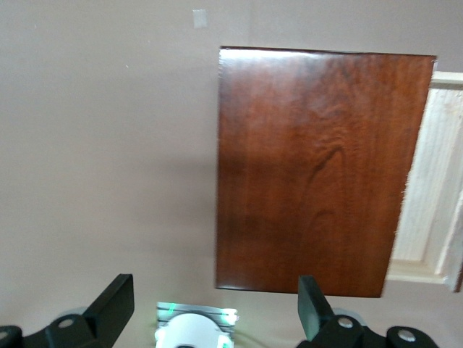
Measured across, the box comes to 25.1 centimetres.
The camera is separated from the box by 37.0 centimetres.
